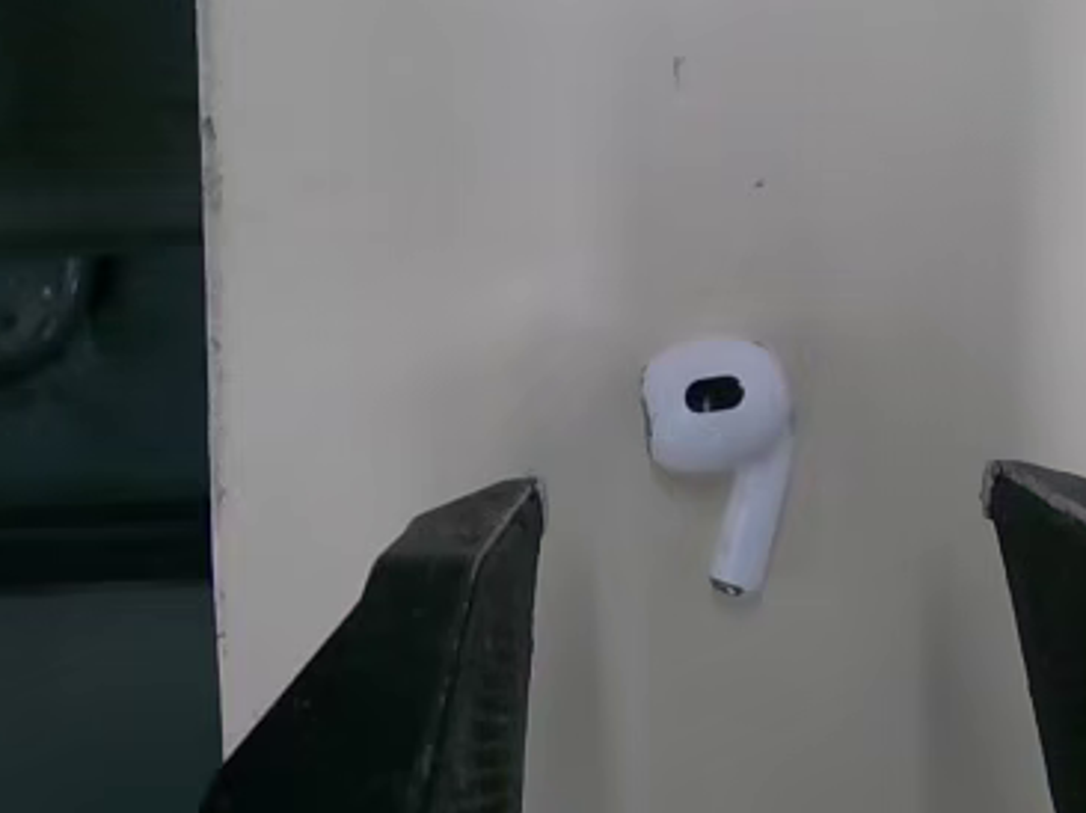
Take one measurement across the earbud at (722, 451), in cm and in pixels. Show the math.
Physical size ≈ 3.1 cm
Opposite edges: (709, 339), (739, 596)
Size in pixels = sqrt((739 - 709)^2 + (596 - 339)^2) = 259 px
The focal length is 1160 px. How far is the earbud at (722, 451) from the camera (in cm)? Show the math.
Distance from the camera = focal length * physical size / size in pixels = 1160 * 3.1 / 259 = 13.9 cm
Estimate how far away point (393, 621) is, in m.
0.075
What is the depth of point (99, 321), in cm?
79.2
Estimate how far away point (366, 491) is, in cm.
13.7
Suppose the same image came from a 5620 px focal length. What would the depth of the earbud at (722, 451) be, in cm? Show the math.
Distance from the camera = focal length * physical size / size in pixels = 5620 * 3.1 / 259 = 67.3 cm
